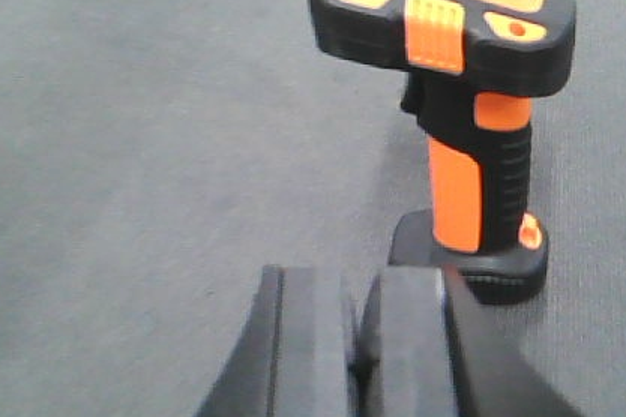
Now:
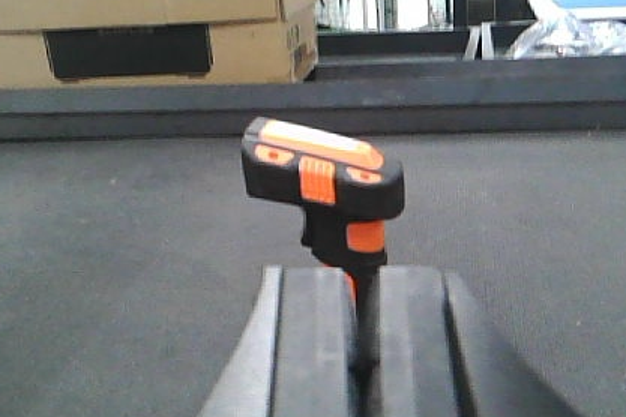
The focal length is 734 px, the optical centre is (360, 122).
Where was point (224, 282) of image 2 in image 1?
[291, 97]
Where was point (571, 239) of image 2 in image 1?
out of view
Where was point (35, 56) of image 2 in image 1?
out of view
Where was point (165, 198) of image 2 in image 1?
out of view
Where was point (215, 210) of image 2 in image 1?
out of view
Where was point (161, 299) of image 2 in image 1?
[213, 118]
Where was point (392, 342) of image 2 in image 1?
moved
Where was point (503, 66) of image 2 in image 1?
out of view
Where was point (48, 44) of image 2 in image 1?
out of view
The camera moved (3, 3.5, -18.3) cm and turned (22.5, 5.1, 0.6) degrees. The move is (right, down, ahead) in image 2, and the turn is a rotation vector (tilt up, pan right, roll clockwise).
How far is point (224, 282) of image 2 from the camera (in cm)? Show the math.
Match in image 1: (291, 97)
Lens distortion: small
With the camera's turn undone = (291, 97) rotated by (-22.5, -5.1, -0.6) degrees = (218, 400)
Disparity in y = 400 - 282 = 118 px
Pixels from centre = 400 - 122 = 278 px
Depth = (focal length * move down - pixels from centre * move ahead) / disparity = (734 * 3.5 - 278 * (-18.3)) / 118 = (2569 - (-5087.4)) / 118 = 7656.4 / 118 = 64.9 cm
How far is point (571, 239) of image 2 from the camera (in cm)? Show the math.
Match in image 1: out of view, so can't triangulate
Depth by eye: about 67.3 cm
